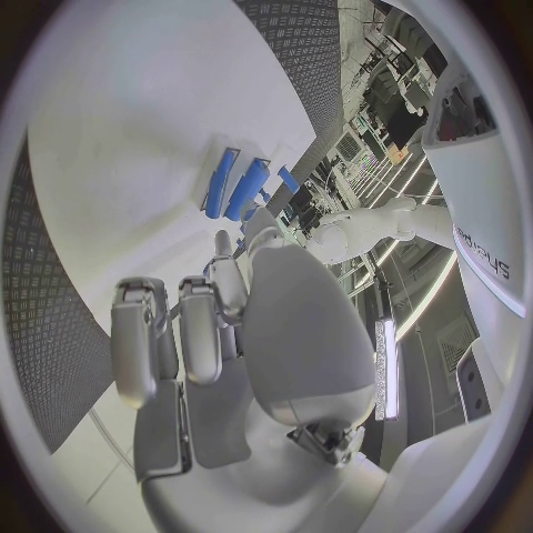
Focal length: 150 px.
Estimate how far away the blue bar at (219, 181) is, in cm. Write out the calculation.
Real span ≈ 5.3 cm
Endpoints: (209, 216), (229, 149)
Apparent span = √((229 − 209)² + (216 − 149)²) = 70 px
Distance = focal length × real span ÷ apparent span = 150 × 5.3 ÷ 70 = 11.4 cm
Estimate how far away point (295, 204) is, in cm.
166.1
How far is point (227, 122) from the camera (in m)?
0.09
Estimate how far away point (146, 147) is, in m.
0.06
